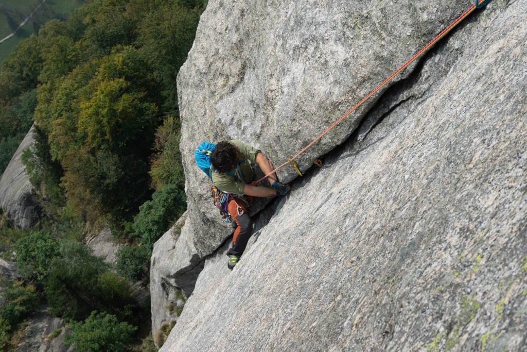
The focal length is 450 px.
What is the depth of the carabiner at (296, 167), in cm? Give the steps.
Opposite edges: (290, 157), (300, 175)
Actual span ≈ 32.8 cm
Apparent span = √((300 - 290)² + (175 - 157)²) = 21 px
Depth = focal length · actual span / apparent span = 450 · 32.8 / 21 = 702.9 cm
